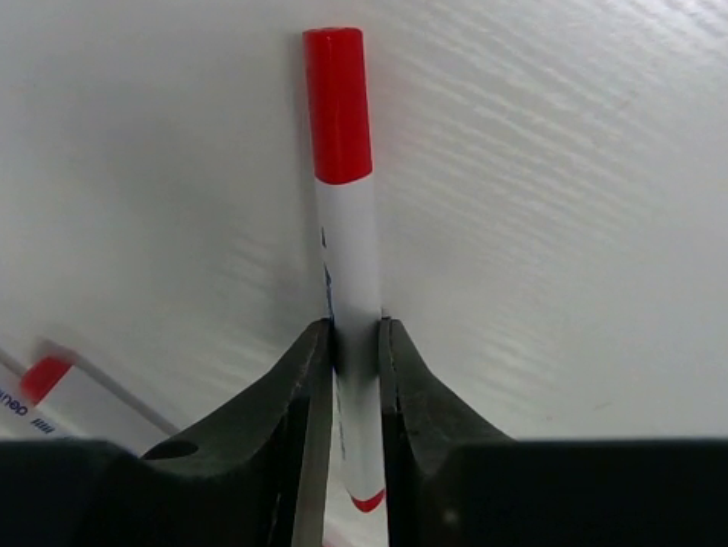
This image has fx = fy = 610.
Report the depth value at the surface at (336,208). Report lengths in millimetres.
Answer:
Around 136 mm.
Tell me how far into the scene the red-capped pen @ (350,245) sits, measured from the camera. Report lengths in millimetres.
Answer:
About 140 mm from the camera.
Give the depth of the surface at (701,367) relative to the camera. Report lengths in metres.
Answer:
The surface at (701,367) sits about 0.160 m away.
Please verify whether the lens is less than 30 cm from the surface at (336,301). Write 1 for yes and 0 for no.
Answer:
1
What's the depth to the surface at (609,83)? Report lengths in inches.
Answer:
Looks like 5.2 in.
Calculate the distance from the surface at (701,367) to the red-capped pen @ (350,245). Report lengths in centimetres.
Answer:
10.1 cm or so.
